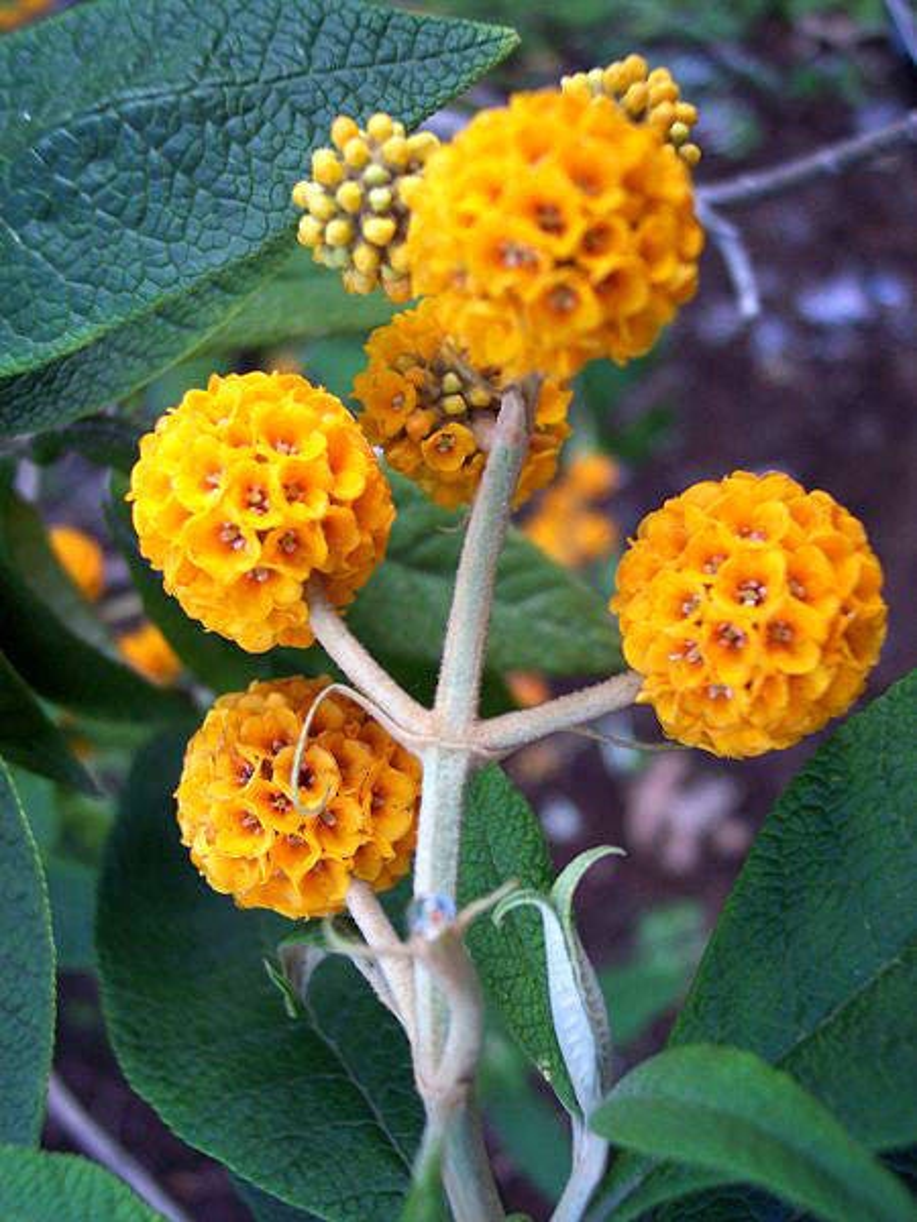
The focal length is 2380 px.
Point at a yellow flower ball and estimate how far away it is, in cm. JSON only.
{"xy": [555, 235], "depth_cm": 15.5}
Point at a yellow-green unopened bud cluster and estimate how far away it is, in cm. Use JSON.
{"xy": [363, 202], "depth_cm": 17.2}
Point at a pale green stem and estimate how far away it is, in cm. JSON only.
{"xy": [557, 713], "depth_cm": 17.2}
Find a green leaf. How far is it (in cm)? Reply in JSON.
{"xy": [520, 933], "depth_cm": 20.3}
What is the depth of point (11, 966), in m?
0.197
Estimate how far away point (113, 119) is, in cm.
20.2
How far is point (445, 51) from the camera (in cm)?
19.8
